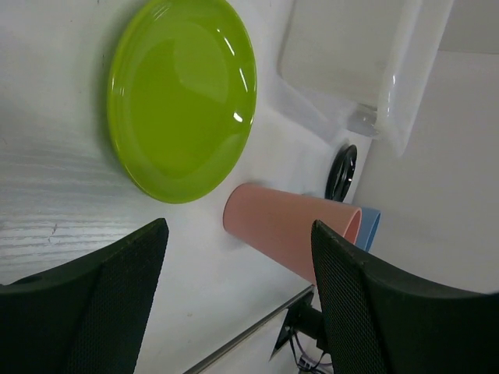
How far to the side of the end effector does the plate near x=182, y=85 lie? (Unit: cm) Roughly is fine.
Left: 4 cm.
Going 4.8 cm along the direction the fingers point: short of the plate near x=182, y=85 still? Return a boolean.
True
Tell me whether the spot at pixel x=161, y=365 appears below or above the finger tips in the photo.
Below.
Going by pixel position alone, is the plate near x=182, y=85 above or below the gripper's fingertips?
Above.
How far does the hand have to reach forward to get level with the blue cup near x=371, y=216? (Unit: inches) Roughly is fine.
7 in.
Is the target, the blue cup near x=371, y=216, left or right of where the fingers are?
Right.
